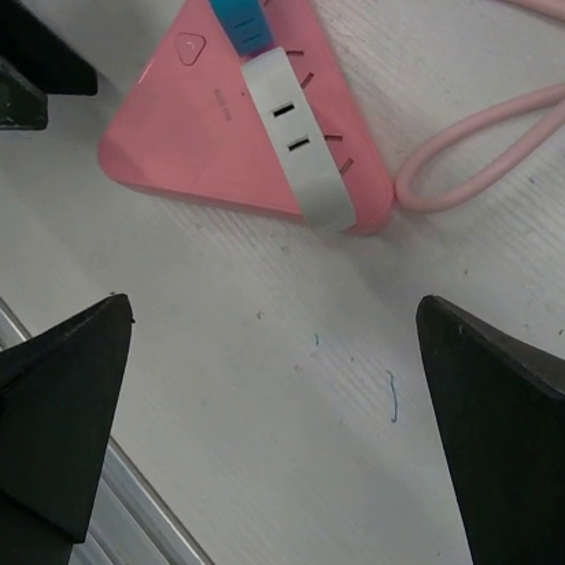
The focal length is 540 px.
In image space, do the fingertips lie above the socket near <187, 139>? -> No
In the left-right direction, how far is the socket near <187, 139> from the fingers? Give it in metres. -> Left 0.039 m
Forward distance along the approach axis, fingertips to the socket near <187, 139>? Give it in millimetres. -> 105 mm
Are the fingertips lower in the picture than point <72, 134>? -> Yes
